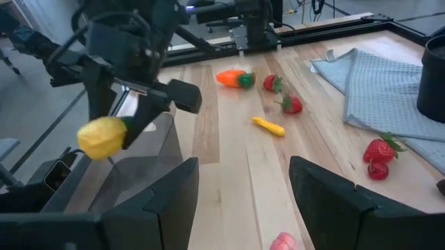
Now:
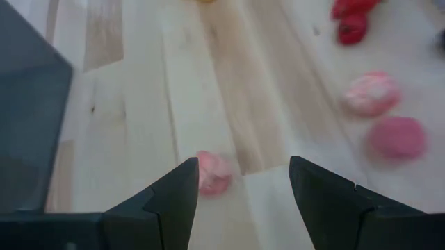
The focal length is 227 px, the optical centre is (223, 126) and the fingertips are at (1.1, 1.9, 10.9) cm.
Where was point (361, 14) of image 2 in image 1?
[383, 163]
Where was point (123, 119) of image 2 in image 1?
[219, 204]
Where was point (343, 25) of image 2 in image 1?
[372, 167]
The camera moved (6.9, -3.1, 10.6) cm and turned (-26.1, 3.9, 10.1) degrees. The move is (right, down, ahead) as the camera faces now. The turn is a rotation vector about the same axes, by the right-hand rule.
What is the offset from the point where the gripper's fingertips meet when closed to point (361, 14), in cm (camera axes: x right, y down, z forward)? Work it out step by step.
Same point in image 1: (383, 163)
Lens distortion: small, but there's too little parallax to triangulate reliably
Estimated depth ≈ 17.6 cm
Right of the camera ≈ 10.9 cm
Down from the camera ≈ -8.8 cm
From the fingertips = (right, down, depth) − fingertips = (10.9, -8.8, 17.6) − (1.1, 1.9, 10.9) = (9.8, -10.7, 6.7) cm
Would the fingertips close on that exact spot? no
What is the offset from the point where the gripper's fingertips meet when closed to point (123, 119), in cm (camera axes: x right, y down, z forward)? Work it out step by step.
Same point in image 1: (219, 204)
Lens distortion: small
Corrected for the turn = (219, 204) rotated by (26.1, -3.9, -10.1) degrees = (208, 99)
Parallax in x = 208 − 123 = 85 px
Pixels from centre = 208 − 223 = -15 px
Depth = (focal length × move right − pixels from centre × move ahead) ÷ parallax = (227 × 6.9 − (-15) × 10.6) ÷ 85 = (1566.3 − (-159)) ÷ 85 = 1725.3 ÷ 85 = 20.3 cm
Right of the camera = (x − centre x) × depth ÷ focal length = (123 − 223) × 20.3 ÷ 227 = -8.9 cm
Down from the camera = (y − centre y) × depth ÷ focal length = (119 − 126) × 20.3 ÷ 227 = -0.6 cm
From the fingertips = (right, down, depth) − fingertips = (-8.9, -0.6, 20.3) − (1.1, 1.9, 10.9) = (-10.0, -2.5, 9.4) cm
Would the fingertips close on that exact spot? no
